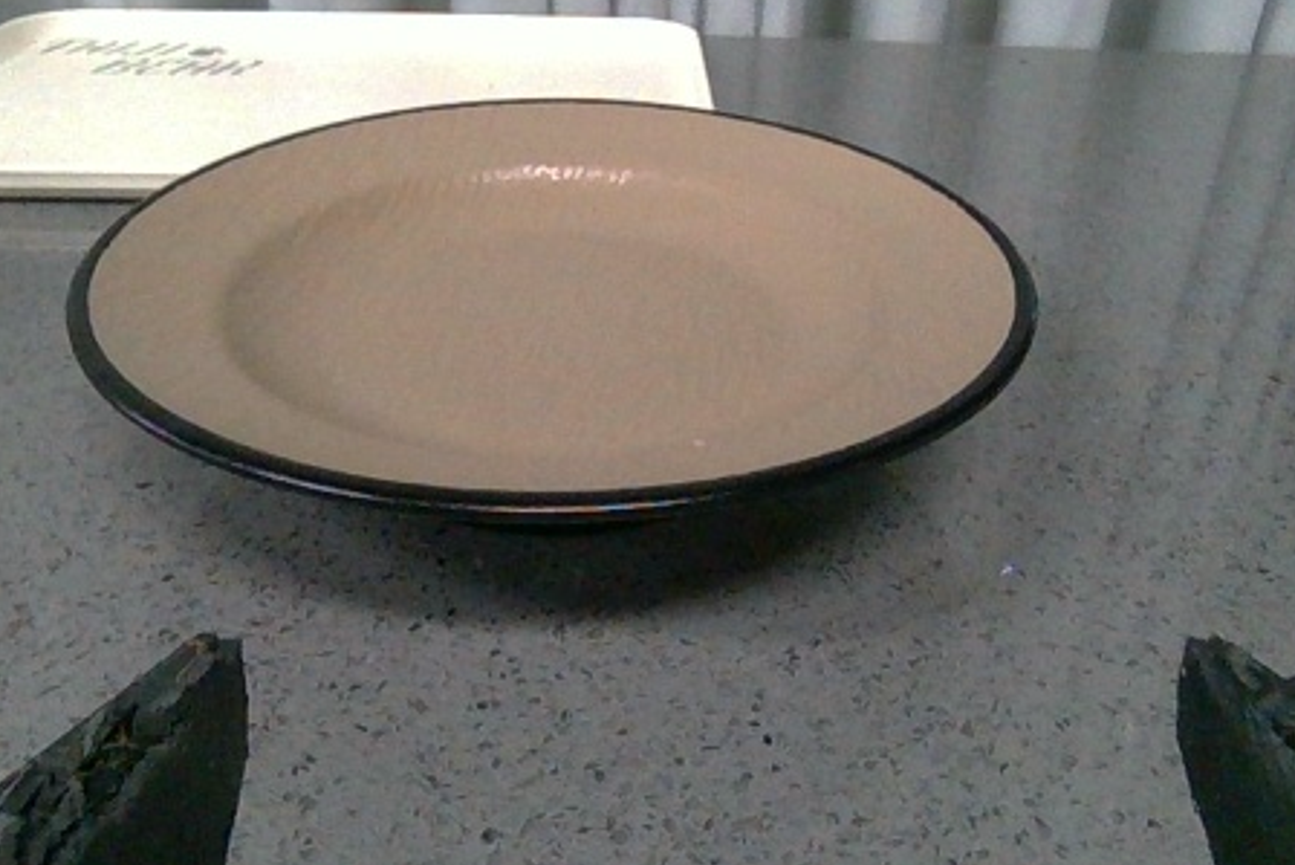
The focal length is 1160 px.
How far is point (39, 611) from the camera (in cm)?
24.2
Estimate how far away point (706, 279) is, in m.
0.331
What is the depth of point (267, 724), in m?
0.215
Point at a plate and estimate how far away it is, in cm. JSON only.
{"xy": [498, 310], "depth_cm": 32.0}
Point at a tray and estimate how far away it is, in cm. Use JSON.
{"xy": [88, 102], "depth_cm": 55.2}
